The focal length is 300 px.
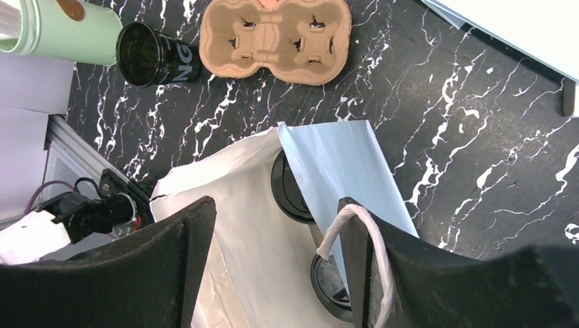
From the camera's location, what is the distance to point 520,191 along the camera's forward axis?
333 millimetres

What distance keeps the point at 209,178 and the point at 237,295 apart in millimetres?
117

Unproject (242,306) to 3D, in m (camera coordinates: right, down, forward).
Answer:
(-0.041, 0.122, 0.258)

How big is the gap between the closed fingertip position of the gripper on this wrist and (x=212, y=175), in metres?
0.073

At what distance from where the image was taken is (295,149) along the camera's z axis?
0.531ft

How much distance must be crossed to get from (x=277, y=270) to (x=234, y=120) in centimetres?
25.9

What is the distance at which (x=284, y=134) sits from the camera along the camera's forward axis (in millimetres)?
160

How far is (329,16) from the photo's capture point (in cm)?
36.2

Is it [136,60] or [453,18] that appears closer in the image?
[453,18]

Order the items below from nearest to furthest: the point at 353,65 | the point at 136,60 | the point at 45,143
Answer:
the point at 353,65 < the point at 136,60 < the point at 45,143

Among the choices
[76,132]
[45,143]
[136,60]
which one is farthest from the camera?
[45,143]

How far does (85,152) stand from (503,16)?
30.67 inches

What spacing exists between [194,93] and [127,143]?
0.680 feet

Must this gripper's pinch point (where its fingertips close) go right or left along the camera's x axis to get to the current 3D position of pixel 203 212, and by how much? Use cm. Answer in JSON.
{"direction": "left", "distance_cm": 3.1}

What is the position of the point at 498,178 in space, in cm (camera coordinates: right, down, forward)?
(24.2, 1.3, 34.0)

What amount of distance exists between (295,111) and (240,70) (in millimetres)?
96

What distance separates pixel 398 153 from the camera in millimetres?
382

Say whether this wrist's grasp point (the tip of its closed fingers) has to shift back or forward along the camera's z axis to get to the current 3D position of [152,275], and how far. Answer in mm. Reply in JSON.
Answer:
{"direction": "back", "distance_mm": 68}

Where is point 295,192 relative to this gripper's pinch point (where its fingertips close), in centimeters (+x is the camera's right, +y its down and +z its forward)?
(1.4, 0.8, 14.6)

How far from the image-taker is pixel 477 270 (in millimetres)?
44

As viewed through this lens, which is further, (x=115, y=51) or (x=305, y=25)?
(x=115, y=51)

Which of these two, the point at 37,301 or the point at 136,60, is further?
the point at 136,60

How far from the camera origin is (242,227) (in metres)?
0.290

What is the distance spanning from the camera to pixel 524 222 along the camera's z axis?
1.104ft

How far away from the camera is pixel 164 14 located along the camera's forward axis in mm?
500

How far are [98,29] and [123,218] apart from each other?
0.345m

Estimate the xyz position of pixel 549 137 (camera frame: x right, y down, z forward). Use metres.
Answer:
(0.278, -0.031, 0.314)
